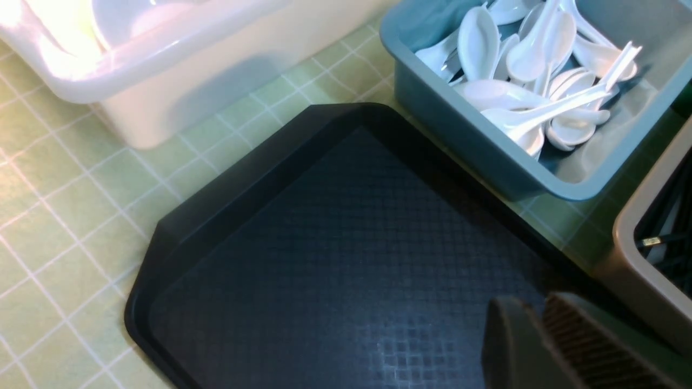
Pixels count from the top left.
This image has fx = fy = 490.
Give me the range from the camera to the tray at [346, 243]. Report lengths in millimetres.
about 427 mm
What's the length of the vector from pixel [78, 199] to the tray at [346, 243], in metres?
about 0.223 m
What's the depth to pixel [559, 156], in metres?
about 0.493 m
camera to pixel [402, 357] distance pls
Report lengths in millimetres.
about 394 mm
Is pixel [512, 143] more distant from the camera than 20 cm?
yes
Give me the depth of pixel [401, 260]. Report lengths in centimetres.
about 43.0 cm
